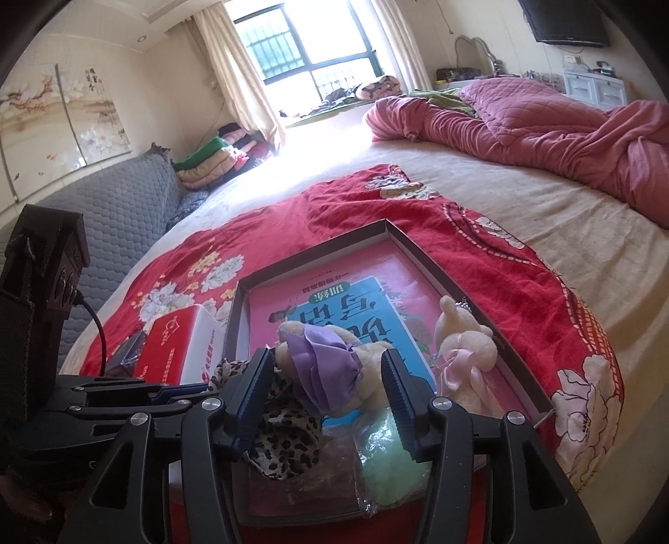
**I want to know how far the pink-bowed plush @ 462,355 is from the camera.**
12.0 centimetres.

**How far away from the viewer does the purple-dressed plush @ 330,372 sit?**
12.3 centimetres.

**Compute the norm of the vector from the purple-dressed plush @ 330,372 to the point at 355,161.**
82.6 centimetres.

**Which is at less depth: the point at 349,274 or the point at 488,356?**
The point at 488,356.

